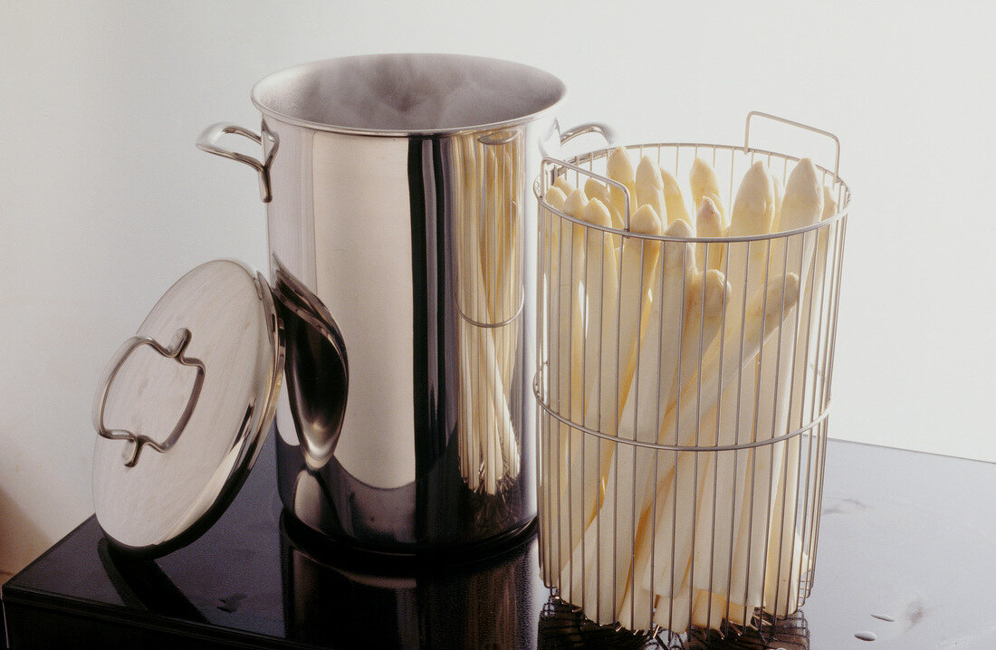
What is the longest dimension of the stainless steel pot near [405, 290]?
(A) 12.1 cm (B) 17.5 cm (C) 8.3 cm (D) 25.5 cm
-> (D) 25.5 cm
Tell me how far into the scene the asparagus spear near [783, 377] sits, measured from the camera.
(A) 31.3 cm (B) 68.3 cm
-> (B) 68.3 cm
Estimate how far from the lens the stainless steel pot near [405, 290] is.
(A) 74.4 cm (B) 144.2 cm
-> (A) 74.4 cm
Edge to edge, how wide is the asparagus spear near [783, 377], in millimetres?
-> 20 mm.
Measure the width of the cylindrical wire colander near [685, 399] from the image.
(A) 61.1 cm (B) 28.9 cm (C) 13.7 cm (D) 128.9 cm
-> (C) 13.7 cm
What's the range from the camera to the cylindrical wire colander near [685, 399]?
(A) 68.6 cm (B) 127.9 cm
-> (A) 68.6 cm
